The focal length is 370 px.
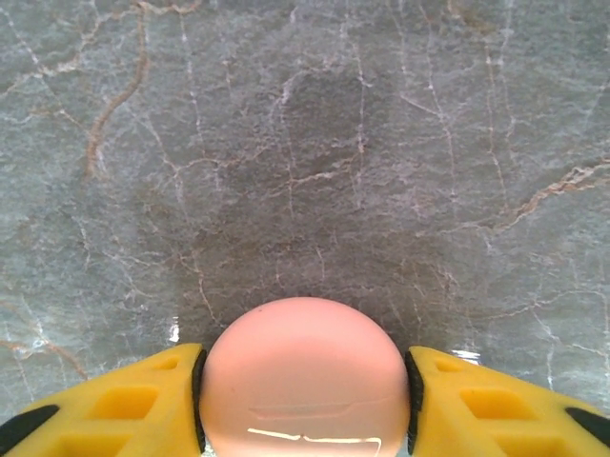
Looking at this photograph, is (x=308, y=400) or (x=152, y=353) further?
(x=152, y=353)

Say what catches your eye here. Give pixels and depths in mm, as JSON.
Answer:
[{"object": "table", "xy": [286, 142], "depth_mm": 83}, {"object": "round pink charging case", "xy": [302, 367], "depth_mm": 75}]

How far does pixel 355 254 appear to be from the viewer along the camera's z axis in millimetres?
90

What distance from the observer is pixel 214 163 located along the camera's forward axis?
3.35 inches

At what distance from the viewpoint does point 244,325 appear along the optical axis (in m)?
0.080

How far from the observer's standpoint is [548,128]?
0.265 feet

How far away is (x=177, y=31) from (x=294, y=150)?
35 millimetres

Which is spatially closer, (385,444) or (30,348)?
(385,444)

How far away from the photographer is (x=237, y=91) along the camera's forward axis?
0.081 m

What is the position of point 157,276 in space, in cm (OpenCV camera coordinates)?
(-3.8, 1.3, 9.3)

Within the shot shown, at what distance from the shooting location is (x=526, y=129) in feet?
0.266

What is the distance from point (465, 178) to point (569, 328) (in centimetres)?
4.9

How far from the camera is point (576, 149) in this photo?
8.2 cm

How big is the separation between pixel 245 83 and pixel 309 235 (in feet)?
0.121

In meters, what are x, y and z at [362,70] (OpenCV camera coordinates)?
(0.011, -0.033, 0.079)

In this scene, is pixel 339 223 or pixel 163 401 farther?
pixel 339 223

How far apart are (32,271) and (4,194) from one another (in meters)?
0.020

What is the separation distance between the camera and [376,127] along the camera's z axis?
0.082 meters
